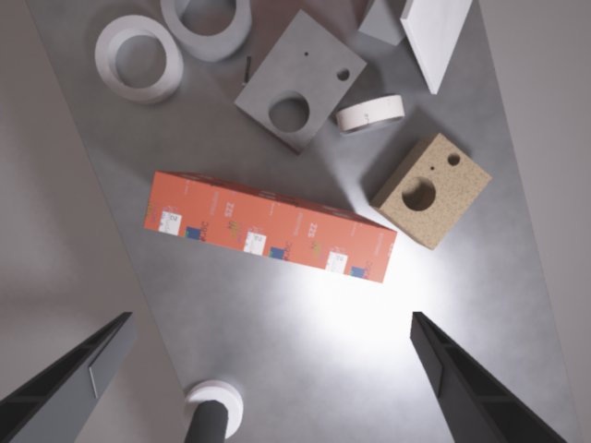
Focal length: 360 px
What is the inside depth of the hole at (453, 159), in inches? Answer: approx. 0.7 inches
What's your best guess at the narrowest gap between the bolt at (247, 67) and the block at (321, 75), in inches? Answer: approx. 0.3 inches
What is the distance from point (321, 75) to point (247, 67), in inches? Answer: approx. 4.4 inches
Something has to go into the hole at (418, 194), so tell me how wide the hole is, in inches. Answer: approx. 1.8 inches
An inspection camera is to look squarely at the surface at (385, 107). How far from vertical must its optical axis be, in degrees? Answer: approx. 13 deg
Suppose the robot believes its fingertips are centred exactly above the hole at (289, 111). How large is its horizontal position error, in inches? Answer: approx. 5.4 inches
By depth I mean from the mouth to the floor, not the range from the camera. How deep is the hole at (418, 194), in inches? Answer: approx. 1.5 inches
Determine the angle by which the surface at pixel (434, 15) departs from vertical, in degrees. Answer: approx. 35 deg
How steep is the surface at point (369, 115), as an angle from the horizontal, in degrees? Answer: approx. 16 deg
